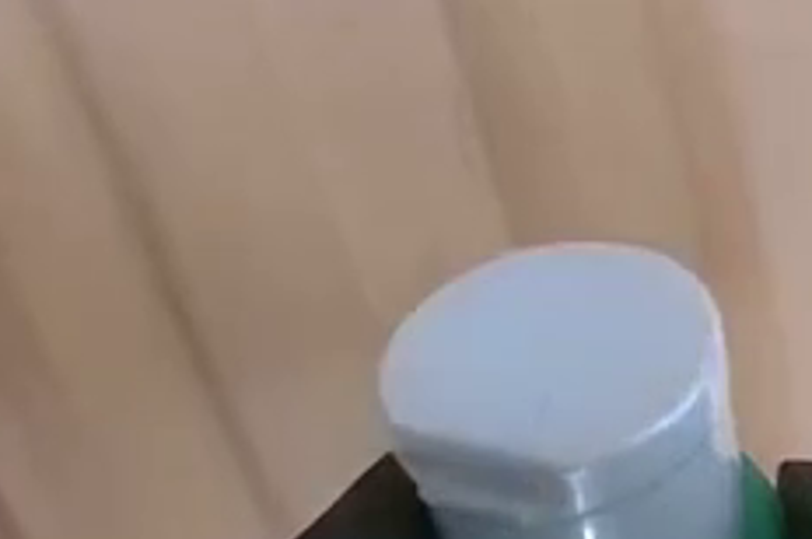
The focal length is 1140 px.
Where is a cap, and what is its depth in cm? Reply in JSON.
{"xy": [554, 386], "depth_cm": 8.4}
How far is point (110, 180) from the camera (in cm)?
11.6
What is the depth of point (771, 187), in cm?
13.2
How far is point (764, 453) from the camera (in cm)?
14.5
